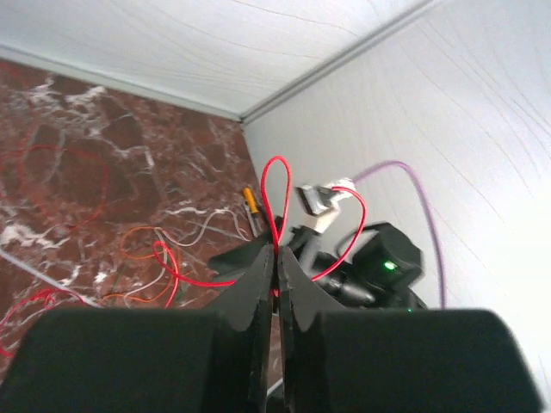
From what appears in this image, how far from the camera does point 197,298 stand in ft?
2.22

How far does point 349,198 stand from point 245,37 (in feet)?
1.57

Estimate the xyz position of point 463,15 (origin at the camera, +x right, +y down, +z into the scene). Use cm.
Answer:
(42.4, -43.7, 75.6)

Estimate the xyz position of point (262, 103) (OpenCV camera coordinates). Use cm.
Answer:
(-4.4, -31.9, 103.3)

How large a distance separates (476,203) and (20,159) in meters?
0.87

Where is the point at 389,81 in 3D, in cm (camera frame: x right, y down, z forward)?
(28.7, -32.1, 85.2)

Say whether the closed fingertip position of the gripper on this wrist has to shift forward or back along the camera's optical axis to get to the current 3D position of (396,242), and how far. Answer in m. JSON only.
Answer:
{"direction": "forward", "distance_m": 0.241}

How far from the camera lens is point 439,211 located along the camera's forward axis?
79.2 centimetres

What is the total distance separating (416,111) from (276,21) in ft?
1.29

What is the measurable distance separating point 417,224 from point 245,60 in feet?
1.88

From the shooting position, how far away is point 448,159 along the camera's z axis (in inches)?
30.67

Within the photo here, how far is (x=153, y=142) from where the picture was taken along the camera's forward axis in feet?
2.38

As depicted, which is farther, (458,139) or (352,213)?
(352,213)

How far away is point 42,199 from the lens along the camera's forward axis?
1.668ft

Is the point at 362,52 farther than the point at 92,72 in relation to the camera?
Yes

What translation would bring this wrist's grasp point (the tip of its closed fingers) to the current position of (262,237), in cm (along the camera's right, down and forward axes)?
(-1.4, 2.4, 31.4)

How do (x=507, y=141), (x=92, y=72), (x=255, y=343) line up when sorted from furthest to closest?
(x=507, y=141) → (x=92, y=72) → (x=255, y=343)

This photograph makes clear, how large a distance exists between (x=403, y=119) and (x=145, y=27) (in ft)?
1.99

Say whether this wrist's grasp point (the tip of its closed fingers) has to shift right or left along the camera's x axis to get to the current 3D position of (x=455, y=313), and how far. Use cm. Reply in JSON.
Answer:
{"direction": "right", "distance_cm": 2.5}

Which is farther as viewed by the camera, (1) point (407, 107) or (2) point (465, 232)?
(1) point (407, 107)

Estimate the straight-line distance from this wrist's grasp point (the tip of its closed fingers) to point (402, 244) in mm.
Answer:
288

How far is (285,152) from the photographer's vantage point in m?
1.03

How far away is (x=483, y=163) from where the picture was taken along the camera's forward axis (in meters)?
0.74

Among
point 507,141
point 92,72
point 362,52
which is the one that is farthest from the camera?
point 362,52

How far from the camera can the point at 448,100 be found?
777mm

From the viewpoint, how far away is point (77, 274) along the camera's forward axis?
0.51m

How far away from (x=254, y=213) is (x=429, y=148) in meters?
0.47
